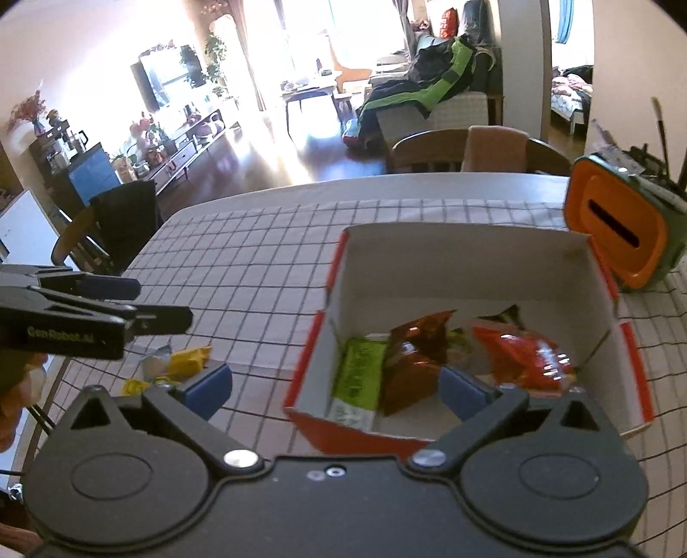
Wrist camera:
Q1. Which is closer: the spot at (440, 343), the spot at (350, 206)? Reply in plain English.
A1. The spot at (440, 343) is nearer.

Q2. In this image, which is closer: the spot at (463, 166) or the spot at (160, 159)? Reply in plain English.
A2. The spot at (463, 166) sits closer.

Q3. Roughly how much farther back than the spot at (595, 357) is the spot at (417, 254)? Use cm. Reply in plain English.
A3. That's about 11.0 cm.

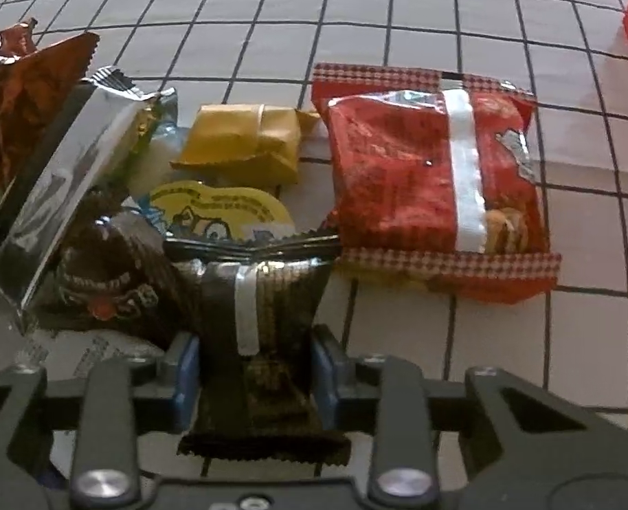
Q4. Which is closer: the spot at (213, 351), the spot at (380, 408)? Reply in plain English.
A4. The spot at (380, 408) is nearer.

Q5. In this image, which is closer: the spot at (40, 201) or the spot at (170, 414)? Reply in plain English.
A5. The spot at (170, 414) sits closer.

Q6. Roughly how much farther back than the spot at (384, 194) is the spot at (288, 192)? Use cm. Reply in plain English.
A6. That's about 4.0 cm.

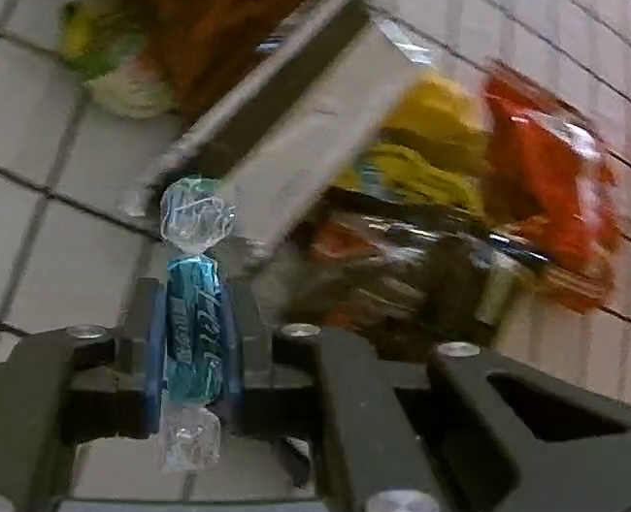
Q7. Which is closer: the spot at (338, 49), the spot at (345, 435)? Reply in plain English.
A7. The spot at (345, 435) is nearer.

Q8. In this image, which is closer: the spot at (495, 278) or the spot at (352, 367)? Reply in plain English.
A8. The spot at (352, 367) sits closer.

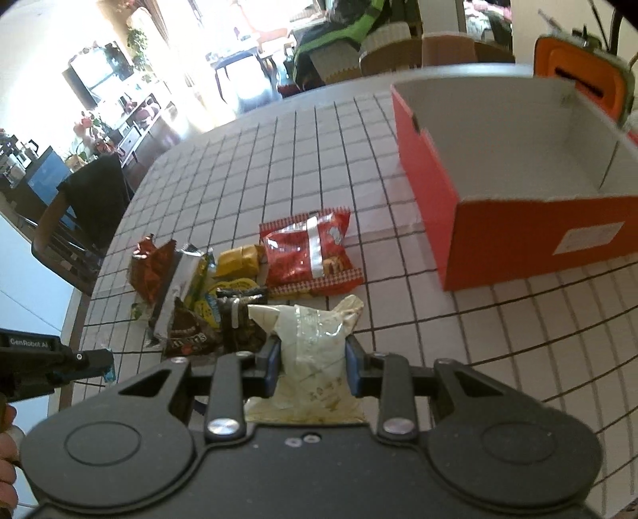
Q9. Which is closer: the spot at (95, 332), the spot at (251, 327)? Reply in plain English.
A9. The spot at (251, 327) is nearer.

Q10. In this image, which is closer: the spot at (508, 257) or the spot at (255, 60)? Reply in plain English.
A10. The spot at (508, 257) sits closer.

